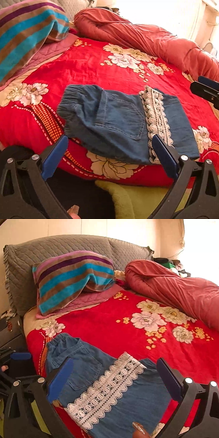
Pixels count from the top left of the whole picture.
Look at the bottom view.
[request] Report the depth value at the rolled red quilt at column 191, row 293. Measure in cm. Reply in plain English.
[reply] Close to 45.1 centimetres.
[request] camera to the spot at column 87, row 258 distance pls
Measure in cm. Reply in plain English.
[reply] I'd say 54.2 centimetres.
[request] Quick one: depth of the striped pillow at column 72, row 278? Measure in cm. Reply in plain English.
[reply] 51.2 centimetres, roughly.
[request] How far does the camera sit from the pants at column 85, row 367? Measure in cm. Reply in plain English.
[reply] The camera is 25.3 centimetres from the pants at column 85, row 367.
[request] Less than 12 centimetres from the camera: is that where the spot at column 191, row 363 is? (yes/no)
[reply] No
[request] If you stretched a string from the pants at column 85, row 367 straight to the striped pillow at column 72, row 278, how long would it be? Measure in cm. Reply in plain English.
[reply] About 48.9 centimetres.
